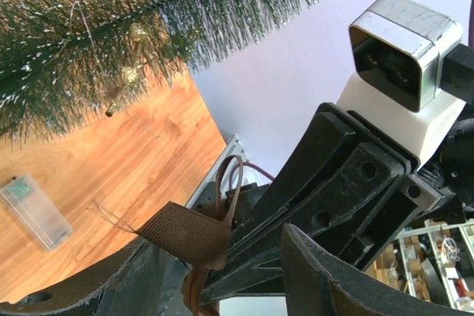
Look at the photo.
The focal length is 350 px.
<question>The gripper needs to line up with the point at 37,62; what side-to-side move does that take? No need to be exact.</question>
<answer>Left 12 cm</answer>
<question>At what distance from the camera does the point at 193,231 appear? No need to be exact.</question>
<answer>Roughly 15 cm</answer>
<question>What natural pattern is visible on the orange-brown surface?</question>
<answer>A wood grain pattern.</answer>
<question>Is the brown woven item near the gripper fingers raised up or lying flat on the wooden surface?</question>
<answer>It is raised up by the gripper fingers.</answer>
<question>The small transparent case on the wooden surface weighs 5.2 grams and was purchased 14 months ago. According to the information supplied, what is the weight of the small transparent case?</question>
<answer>5.2 grams.</answer>
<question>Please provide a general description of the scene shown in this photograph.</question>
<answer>The view shows black gripper parts above a wooden surface, with a piece of brown woven material and a thin loop near the fingers. Green, bristly artificial foliage with pale tips extends across the upper left, and a small transparent case lies on the wood. A pale wall and some shelving are visible in the background on the right.</answer>
